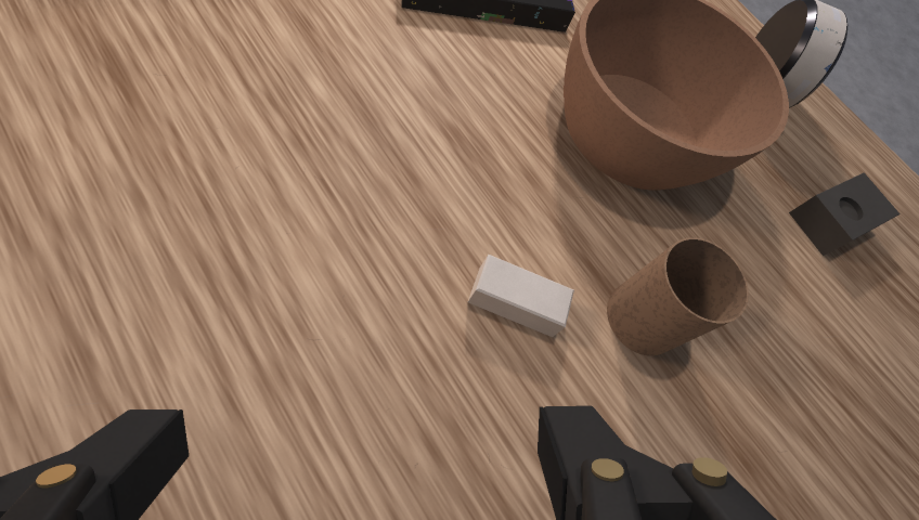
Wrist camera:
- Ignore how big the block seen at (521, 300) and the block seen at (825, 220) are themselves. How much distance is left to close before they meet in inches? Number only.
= 8.9
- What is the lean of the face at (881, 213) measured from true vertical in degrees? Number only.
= 90
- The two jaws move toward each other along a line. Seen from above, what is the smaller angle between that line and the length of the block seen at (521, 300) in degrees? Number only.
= 19
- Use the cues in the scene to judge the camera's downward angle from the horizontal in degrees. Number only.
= 61
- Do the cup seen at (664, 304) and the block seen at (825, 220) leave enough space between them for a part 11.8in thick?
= no
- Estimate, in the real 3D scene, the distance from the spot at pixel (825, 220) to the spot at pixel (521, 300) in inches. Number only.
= 10.4
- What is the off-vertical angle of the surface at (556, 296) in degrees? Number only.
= 90
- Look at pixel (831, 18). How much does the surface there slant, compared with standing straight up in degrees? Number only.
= 83
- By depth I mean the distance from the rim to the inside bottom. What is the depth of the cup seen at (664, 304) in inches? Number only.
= 2.4
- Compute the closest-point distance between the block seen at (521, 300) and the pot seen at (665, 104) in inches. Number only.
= 4.0
